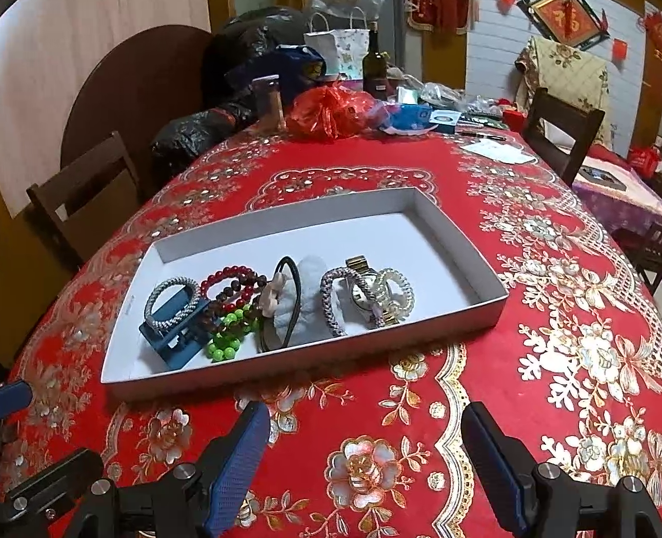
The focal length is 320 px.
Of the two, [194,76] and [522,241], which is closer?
[522,241]

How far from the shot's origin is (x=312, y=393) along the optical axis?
21.3 cm

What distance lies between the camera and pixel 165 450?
7.26 inches

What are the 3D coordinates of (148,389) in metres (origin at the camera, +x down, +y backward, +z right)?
(0.087, -0.208, -0.148)

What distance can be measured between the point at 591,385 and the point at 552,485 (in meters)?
0.205

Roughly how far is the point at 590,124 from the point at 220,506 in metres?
0.840

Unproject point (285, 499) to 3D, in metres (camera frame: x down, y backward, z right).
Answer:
(0.137, -0.154, -0.031)

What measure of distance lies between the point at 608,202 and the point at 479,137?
126.0 centimetres

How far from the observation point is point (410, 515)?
137mm

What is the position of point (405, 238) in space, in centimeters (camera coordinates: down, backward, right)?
(-3.5, -35.1, 8.3)

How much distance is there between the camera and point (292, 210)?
37.9 centimetres

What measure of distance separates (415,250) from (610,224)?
181.7cm

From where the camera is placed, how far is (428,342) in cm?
23.6

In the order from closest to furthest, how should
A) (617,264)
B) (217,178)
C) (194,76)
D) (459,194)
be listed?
(617,264), (459,194), (217,178), (194,76)

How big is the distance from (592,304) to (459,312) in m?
0.177

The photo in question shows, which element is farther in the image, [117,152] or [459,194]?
[117,152]

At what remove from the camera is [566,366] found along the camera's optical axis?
19.7 centimetres

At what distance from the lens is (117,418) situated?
0.208 meters

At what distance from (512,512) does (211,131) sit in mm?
1155

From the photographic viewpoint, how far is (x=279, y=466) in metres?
0.171

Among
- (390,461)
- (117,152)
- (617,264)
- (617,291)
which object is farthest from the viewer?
(117,152)

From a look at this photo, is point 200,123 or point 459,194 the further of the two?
point 200,123

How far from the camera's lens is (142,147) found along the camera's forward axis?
3.116 ft
